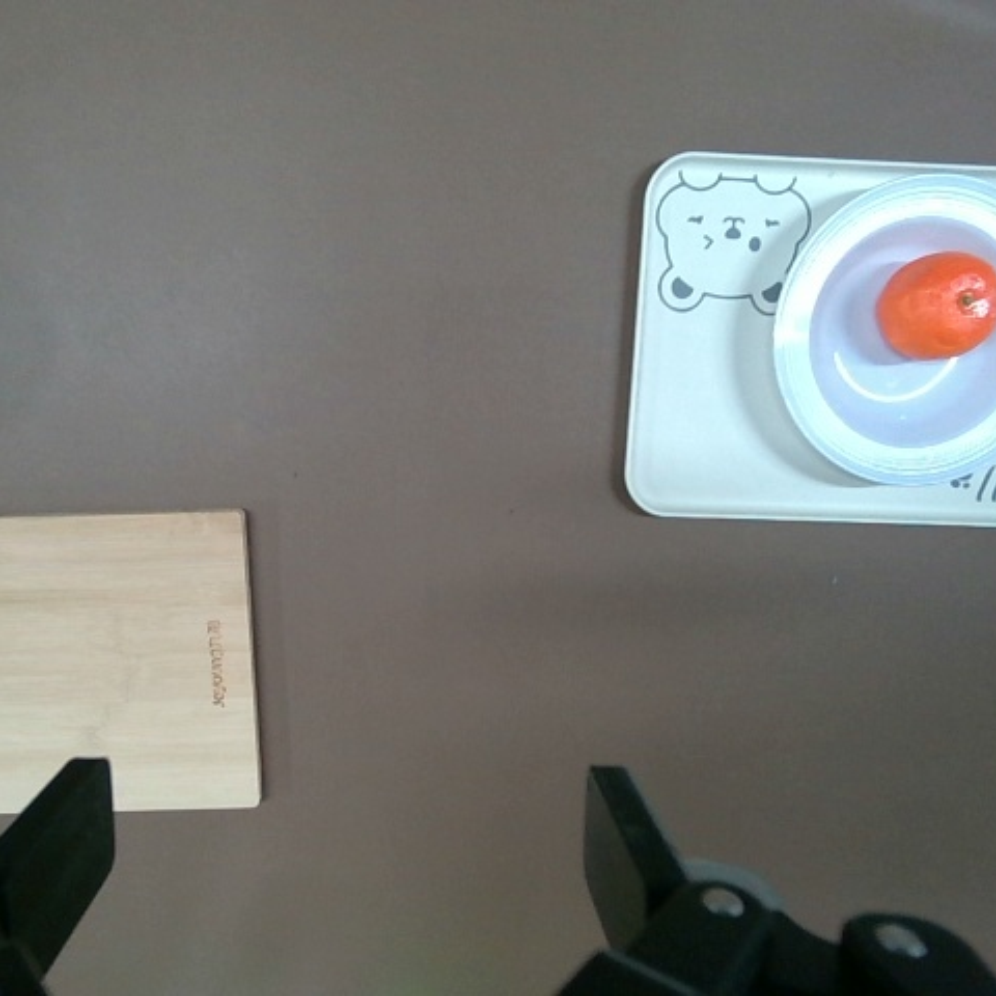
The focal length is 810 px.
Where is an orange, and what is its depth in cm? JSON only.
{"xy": [938, 303], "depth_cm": 54.5}
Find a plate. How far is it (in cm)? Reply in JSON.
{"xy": [810, 397], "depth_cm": 60.9}
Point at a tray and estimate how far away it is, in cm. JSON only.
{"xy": [704, 447], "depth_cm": 61.3}
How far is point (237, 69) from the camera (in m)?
0.570
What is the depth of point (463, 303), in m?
0.597
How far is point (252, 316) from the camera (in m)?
0.595
